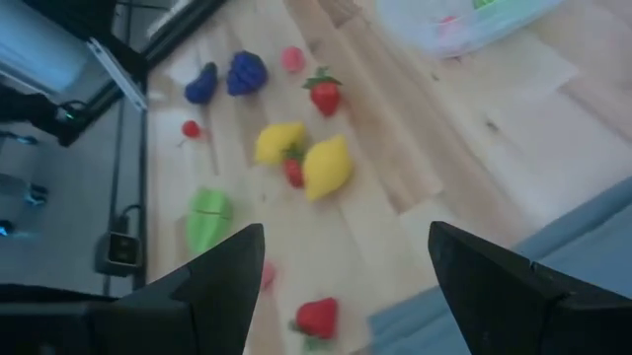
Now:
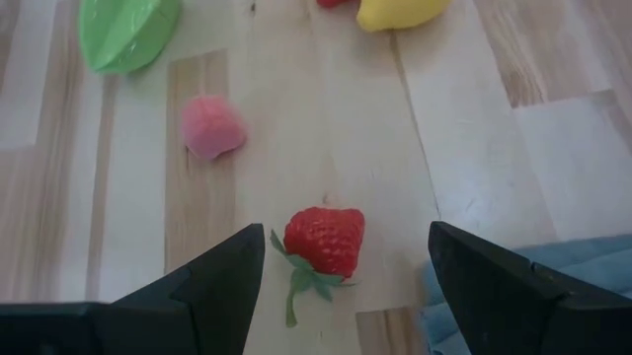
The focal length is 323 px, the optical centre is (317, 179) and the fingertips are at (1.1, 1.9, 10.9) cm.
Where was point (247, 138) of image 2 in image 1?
[276, 270]
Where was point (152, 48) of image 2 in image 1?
[222, 235]
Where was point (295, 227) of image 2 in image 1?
[297, 315]
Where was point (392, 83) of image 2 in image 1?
[337, 222]
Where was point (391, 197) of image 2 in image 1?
[349, 285]
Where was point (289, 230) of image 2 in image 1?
[298, 317]
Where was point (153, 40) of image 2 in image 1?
[222, 232]
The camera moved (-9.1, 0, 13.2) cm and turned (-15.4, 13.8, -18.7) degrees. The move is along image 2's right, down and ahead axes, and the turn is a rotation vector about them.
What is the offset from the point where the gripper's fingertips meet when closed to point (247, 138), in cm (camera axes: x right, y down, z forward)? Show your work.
Match in image 1: (276, 270)
Lens distortion: small
Corrected for the turn = (276, 270) rotated by (15.4, -13.8, 18.7) degrees = (182, 154)
Shift in x = 182 - 247 = -65 px
Pixels from centre = 182 - 317 = -135 px
Depth = (focal length * move right - pixels from centre * move ahead) / shift = (323 * (-9.1) - (-135) * 13.2) / (-65) = (-2939.3 - (-1782)) / (-65) = -1157.3 / (-65) = 17.8 cm
Right of the camera = (x - centre x) * depth / focal length = (247 - 317) * 17.8 / 323 = -3.9 cm
Down from the camera = (y - centre y) * depth / focal length = (138 - 179) * 17.8 / 323 = -2.3 cm
From the fingertips = (right, down, depth) - fingertips = (-3.9, -2.3, 17.8) - (1.1, 1.9, 10.9) = (-5.0, -4.2, 6.9) cm
If I closed now, would that point be between the fingertips? no
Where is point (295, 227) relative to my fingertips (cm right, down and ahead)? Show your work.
Match in image 1: (297, 315)
Lens distortion: small
Corrected for the turn = (297, 315) rotated by (15.4, -13.8, 18.7) degrees = (192, 201)
Shift in x = 192 - 295 = -103 px
Pixels from centre = 192 - 317 = -125 px
Depth = (focal length * move right - pixels from centre * move ahead) / shift = (323 * (-9.1) - (-125) * 13.2) / (-103) = (-2939.3 - (-1650)) / (-103) = -1289.3 / (-103) = 12.5 cm
Right of the camera = (x - centre x) * depth / focal length = (295 - 317) * 12.5 / 323 = -0.9 cm
Down from the camera = (y - centre y) * depth / focal length = (227 - 179) * 12.5 / 323 = 1.9 cm
From the fingertips = (right, down, depth) - fingertips = (-0.9, 1.9, 12.5) - (1.1, 1.9, 10.9) = (-2.0, 0.0, 1.6) cm
If I closed now, would that point be between the fingertips? maybe
